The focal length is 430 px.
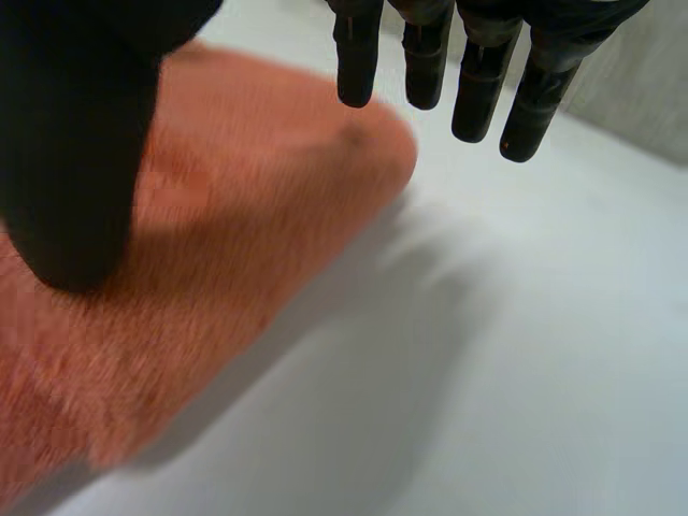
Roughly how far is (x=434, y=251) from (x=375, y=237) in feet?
0.15

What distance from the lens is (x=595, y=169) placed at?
444mm

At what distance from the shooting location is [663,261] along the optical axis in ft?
1.16

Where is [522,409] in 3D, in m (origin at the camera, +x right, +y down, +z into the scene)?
(0.104, 0.088, 0.239)

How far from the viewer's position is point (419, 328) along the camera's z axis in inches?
10.45

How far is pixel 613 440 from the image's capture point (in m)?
0.23

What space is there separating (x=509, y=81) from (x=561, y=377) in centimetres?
46.9

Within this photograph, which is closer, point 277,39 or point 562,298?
point 562,298

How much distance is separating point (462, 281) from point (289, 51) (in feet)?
1.24

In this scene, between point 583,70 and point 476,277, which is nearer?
point 476,277

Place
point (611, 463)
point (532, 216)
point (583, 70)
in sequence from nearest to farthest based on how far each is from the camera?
point (611, 463)
point (532, 216)
point (583, 70)

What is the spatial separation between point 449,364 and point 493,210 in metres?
0.17

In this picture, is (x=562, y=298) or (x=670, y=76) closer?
(x=562, y=298)

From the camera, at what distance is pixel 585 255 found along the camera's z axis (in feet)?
1.12

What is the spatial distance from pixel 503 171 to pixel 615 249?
11.9 centimetres

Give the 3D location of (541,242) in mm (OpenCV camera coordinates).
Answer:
(163, -10, 343)

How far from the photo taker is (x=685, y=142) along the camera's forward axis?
0.48 metres

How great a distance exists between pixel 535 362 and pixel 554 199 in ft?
0.63

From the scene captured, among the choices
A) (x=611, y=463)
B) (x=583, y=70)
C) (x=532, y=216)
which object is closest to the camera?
(x=611, y=463)

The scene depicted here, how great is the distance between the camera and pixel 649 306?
31.1cm

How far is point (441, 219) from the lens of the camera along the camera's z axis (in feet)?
1.12

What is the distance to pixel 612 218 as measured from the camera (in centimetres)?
38.4

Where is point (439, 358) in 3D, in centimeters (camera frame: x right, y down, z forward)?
(5.9, 6.2, 25.2)
